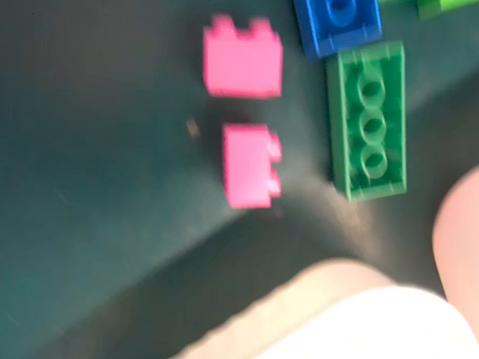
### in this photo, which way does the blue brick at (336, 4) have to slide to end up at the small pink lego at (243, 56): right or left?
left

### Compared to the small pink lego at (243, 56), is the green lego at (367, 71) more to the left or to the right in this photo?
right

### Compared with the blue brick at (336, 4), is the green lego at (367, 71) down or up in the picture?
down

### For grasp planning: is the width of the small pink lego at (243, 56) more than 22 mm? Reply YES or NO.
YES

